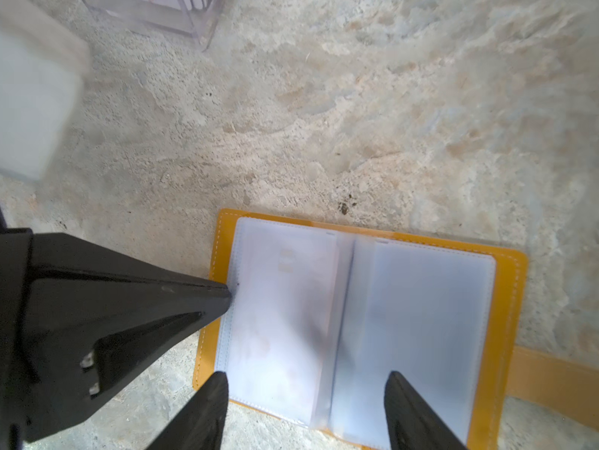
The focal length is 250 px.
Seen from the camera, the spot at x=54, y=209 lies at a depth of 20cm.
The camera sees the white card seen at x=277, y=311 at a depth of 14cm.
The camera is separated from the spot at x=336, y=142 by 15cm.
